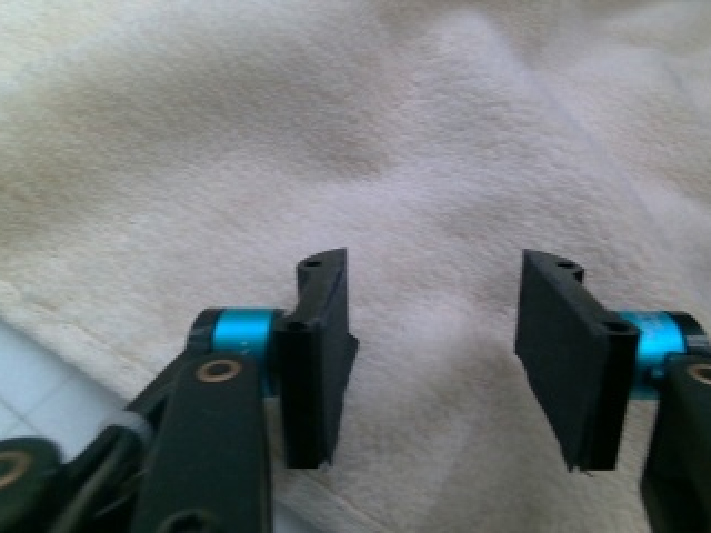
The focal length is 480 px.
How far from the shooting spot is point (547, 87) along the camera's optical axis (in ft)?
0.573

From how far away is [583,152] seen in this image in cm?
14.5

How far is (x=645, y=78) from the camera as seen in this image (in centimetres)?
18.3

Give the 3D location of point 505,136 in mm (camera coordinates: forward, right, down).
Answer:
(149, 47, -41)

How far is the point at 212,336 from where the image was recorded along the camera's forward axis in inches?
3.08

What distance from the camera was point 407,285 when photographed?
114 mm

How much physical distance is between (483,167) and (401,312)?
5.9cm

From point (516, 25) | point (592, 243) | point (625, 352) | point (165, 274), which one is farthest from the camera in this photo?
point (516, 25)

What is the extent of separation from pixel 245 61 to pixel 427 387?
10.9cm

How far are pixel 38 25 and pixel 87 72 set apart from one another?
0.136ft

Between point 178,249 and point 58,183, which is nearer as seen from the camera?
point 178,249

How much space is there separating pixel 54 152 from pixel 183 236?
0.052m

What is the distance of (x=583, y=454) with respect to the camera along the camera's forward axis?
0.229ft

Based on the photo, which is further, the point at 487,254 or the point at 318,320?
the point at 487,254

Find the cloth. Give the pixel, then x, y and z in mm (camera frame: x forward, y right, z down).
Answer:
[429, 167], at (143, 22, -30)

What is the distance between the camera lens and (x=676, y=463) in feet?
0.203

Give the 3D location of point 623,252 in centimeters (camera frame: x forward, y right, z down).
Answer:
(12.2, 7.1, -0.4)

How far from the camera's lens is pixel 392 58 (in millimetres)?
170
